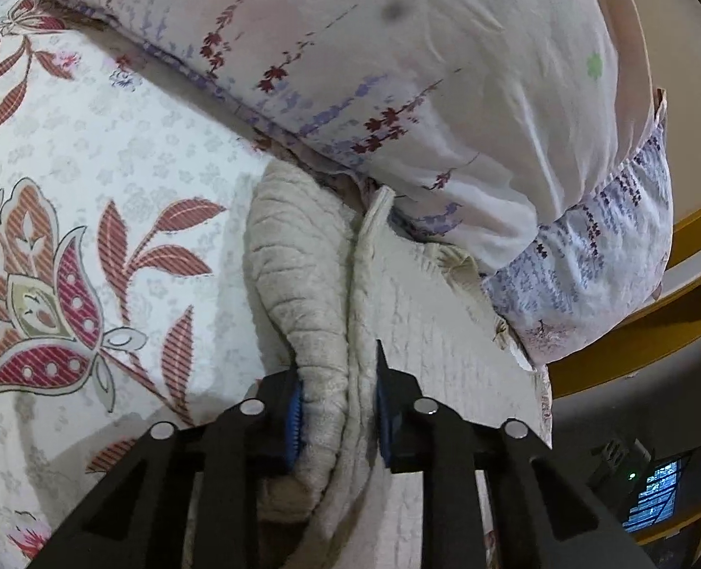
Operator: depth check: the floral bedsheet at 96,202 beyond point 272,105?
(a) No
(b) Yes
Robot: a
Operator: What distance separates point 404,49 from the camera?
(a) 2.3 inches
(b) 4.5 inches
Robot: b
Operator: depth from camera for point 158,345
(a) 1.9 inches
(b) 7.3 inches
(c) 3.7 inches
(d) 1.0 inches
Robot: c
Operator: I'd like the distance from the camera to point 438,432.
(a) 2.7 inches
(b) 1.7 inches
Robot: a
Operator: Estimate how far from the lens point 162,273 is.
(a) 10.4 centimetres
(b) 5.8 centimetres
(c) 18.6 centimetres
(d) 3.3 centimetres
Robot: a
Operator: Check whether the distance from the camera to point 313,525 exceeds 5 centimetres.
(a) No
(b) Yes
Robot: b
